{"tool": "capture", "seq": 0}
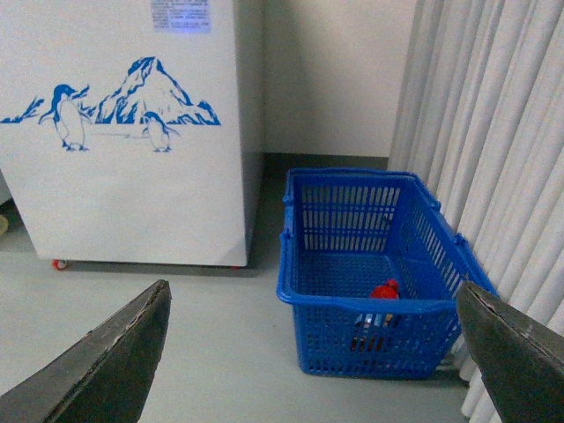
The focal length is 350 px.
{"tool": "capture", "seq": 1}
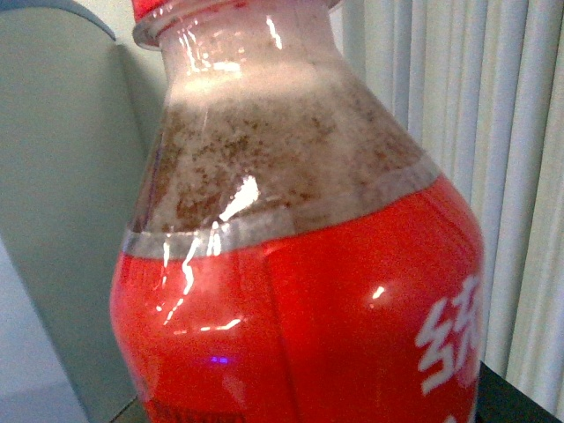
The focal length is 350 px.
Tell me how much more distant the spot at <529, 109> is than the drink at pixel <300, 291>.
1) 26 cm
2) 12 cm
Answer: 1
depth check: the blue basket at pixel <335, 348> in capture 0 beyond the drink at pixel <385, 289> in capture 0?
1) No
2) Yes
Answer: 1
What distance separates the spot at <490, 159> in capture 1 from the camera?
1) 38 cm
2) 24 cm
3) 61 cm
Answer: 1
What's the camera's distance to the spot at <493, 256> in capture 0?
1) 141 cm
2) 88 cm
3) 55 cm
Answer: 3
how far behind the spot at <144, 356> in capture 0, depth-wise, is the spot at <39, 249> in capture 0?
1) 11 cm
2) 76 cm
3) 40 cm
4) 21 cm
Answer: 2
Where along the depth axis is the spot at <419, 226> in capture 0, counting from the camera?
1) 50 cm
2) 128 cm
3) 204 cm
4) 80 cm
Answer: 4
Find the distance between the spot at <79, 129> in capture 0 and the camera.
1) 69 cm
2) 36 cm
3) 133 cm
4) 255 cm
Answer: 1
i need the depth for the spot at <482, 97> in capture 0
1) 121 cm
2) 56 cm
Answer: 2
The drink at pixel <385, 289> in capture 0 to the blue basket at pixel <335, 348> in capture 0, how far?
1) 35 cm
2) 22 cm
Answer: 2
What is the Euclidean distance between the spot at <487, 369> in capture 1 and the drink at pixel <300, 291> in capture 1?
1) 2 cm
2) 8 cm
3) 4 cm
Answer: 3
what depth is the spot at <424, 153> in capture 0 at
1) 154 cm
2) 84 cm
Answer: 2
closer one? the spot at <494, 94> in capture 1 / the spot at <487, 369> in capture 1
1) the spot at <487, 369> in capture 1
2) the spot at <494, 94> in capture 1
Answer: 1
